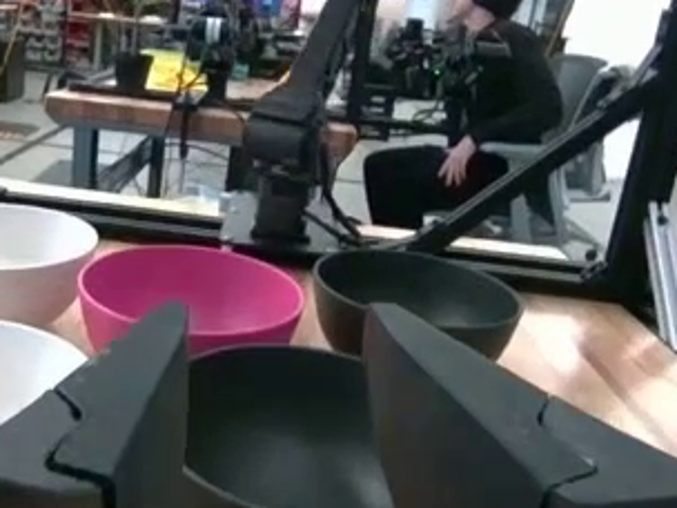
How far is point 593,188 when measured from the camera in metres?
2.986

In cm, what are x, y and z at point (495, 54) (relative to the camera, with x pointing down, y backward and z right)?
(-49.5, -183.9, 37.9)

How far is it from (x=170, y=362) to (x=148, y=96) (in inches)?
68.80

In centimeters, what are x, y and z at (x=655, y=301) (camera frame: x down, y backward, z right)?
(4.5, -75.5, 30.1)

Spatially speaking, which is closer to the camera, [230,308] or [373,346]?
[373,346]

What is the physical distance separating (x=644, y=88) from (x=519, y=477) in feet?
2.450

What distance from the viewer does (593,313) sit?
0.779 m

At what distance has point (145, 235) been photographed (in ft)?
2.517

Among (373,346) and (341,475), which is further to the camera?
(341,475)

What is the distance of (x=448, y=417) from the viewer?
8.1 centimetres

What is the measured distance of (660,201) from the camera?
78.2 centimetres

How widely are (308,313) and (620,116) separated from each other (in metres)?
0.366

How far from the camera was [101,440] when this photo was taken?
6.4cm

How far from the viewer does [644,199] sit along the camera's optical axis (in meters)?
0.782

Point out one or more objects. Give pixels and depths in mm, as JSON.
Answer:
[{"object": "seated person", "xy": [484, 72], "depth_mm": 1833}]

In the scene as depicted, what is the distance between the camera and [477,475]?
0.076m

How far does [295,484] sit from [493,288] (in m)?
0.245

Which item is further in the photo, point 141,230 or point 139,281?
point 141,230
